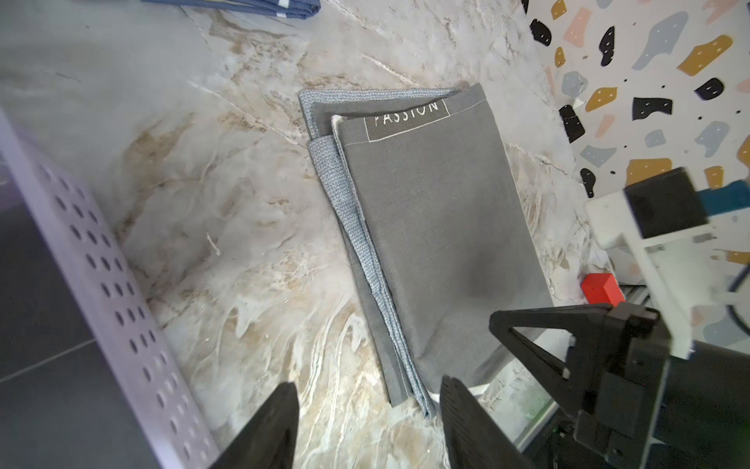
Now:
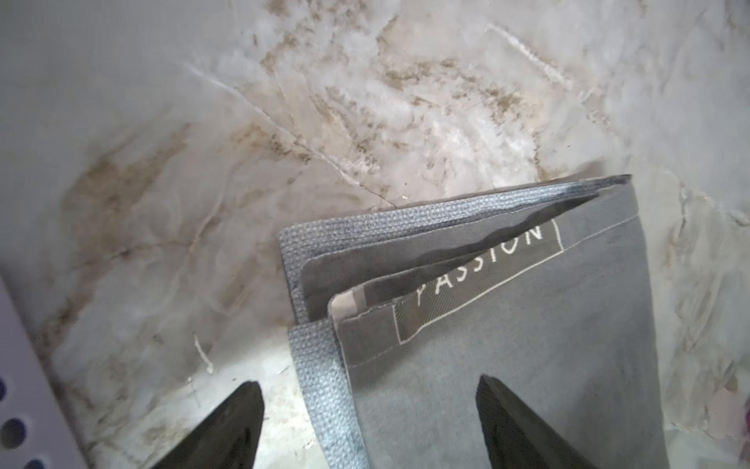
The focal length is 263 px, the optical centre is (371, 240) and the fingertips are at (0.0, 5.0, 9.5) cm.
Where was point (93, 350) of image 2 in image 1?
[146, 242]
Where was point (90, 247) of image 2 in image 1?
[140, 181]
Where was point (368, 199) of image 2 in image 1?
[303, 152]
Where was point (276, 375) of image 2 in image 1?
[260, 256]
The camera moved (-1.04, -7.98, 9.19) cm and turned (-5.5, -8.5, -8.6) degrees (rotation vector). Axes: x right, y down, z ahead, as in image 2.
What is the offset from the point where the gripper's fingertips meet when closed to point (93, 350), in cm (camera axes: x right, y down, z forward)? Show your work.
In image 1: (146, 242)
Lens distortion: small
Corrected for the turn = (146, 242) rotated by (5.5, 8.5, 8.6) degrees = (208, 190)
Parallax in y = 190 - 350 = -160 px
Pixels from centre = 190 - 240 = -50 px
Depth = (focal length · move down - pixels from centre · move ahead) / parallax = (263 · (-7.98) - (-50) · 9.19) / (-160) = (-2098.74 - (-459.5)) / (-160) = -1639.24 / (-160) = 10.2 cm
Right of the camera ≈ -10.9 cm
Down from the camera ≈ 4.0 cm
Offset = (right, down, depth) - fingertips = (-10.9, 4.0, 10.2) - (0.0, 5.0, 9.5) = (-10.9, -1.0, 0.7) cm
Between the fingers? no
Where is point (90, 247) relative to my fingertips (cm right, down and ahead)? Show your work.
In image 1: (140, 181)
Lens distortion: small
Corrected for the turn = (140, 181) rotated by (5.5, 8.5, 8.6) degrees = (208, 133)
Parallax in x = 208 - 90 = 118 px
Pixels from centre = 208 - 371 = -163 px
Depth = (focal length · move right - pixels from centre · move ahead) / parallax = (263 · (-1.04) - (-163) · 9.19) / 118 = (-273.52 - (-1497.97)) / 118 = 1224.45 / 118 = 10.4 cm
Right of the camera = (x - centre x) · depth / focal length = (90 - 371) · 10.4 / 263 = -11.1 cm
Down from the camera = (y - centre y) · depth / focal length = (247 - 240) · 10.4 / 263 = 0.3 cm
Offset = (right, down, depth) - fingertips = (-11.1, 0.3, 10.4) - (0.0, 5.0, 9.5) = (-11.1, -4.7, 0.9) cm
Between the fingers? no
